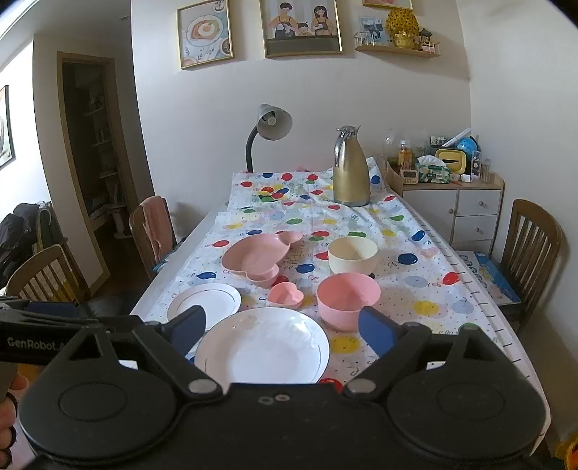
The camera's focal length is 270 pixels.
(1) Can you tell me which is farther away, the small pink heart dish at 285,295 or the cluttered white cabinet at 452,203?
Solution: cluttered white cabinet
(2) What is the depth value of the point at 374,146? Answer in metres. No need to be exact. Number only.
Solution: 1.28
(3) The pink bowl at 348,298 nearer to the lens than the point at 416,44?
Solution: Yep.
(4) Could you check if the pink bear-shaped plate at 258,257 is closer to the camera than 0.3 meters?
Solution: Nope.
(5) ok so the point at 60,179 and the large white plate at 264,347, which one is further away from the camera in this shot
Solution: point at 60,179
